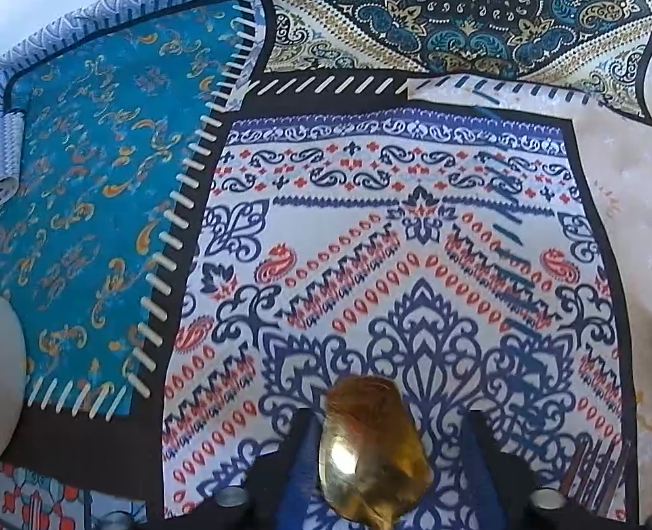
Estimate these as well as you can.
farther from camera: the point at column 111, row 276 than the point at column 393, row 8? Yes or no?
no
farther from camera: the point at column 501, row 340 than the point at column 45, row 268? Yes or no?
no
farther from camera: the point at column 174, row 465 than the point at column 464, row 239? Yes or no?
no
